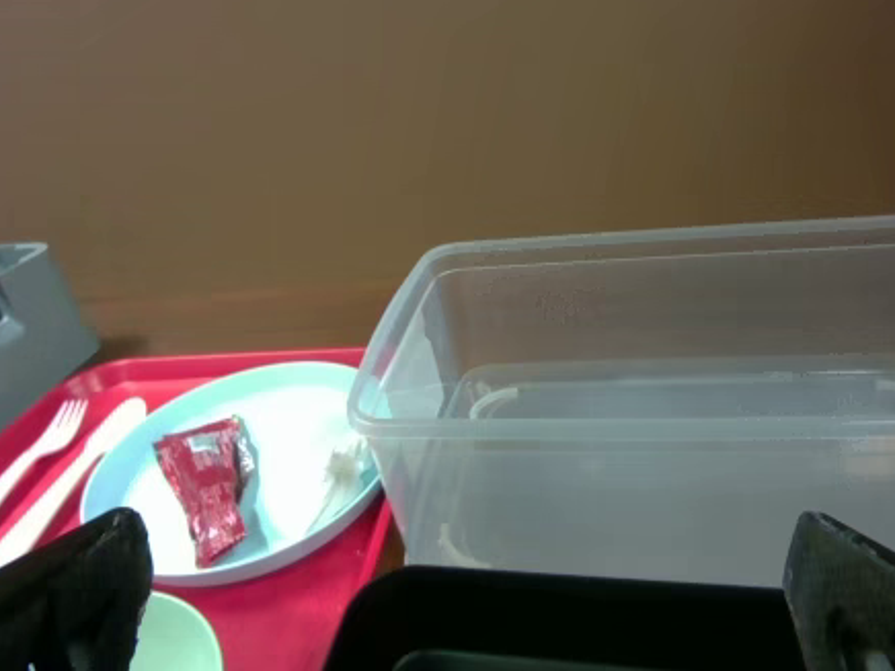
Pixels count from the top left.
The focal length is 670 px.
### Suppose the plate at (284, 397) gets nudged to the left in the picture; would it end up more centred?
no

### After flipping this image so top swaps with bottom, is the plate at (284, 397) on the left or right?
left

